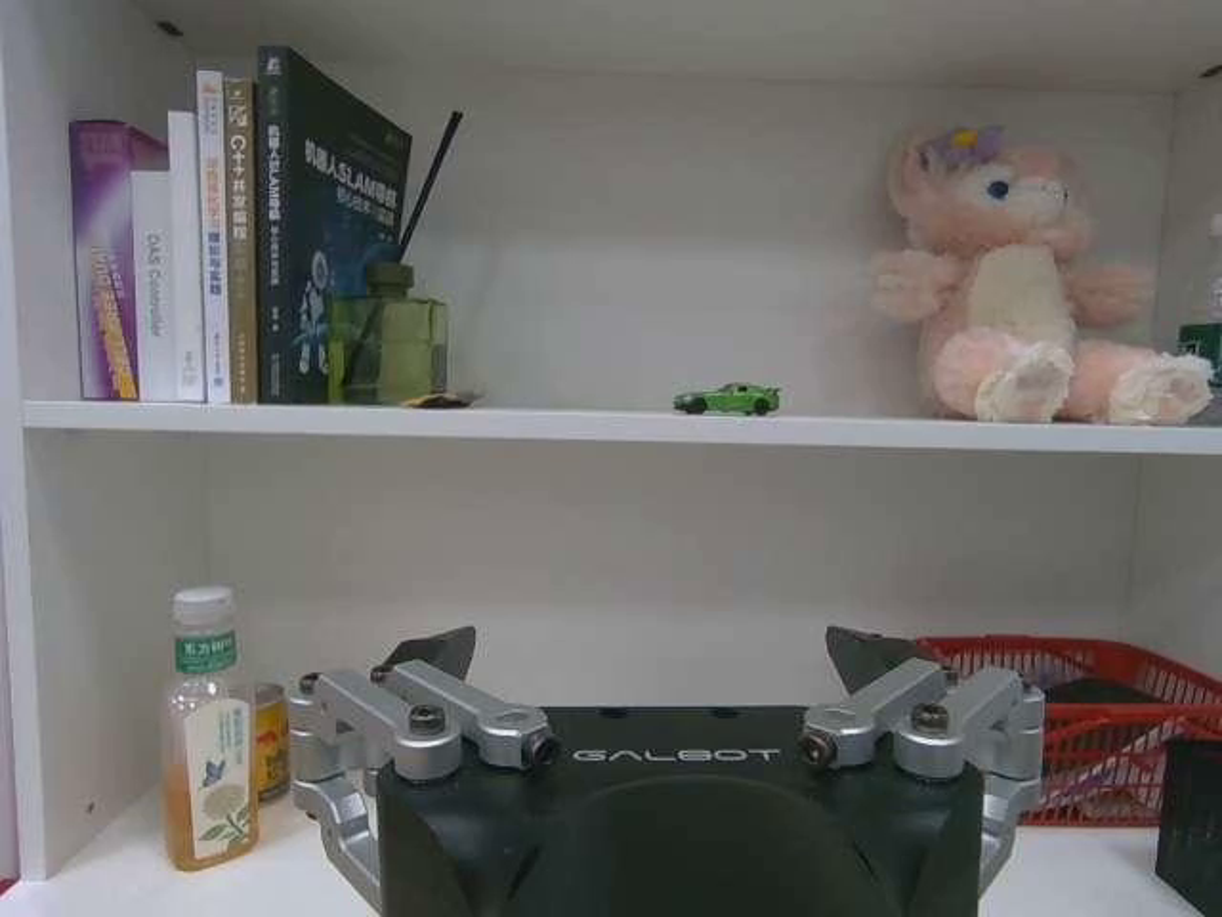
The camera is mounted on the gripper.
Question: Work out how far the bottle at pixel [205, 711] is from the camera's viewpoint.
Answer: 544 mm

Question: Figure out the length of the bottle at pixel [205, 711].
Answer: 206 mm

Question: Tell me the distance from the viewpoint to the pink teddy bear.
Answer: 645 mm

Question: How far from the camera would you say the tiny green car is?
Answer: 573 mm

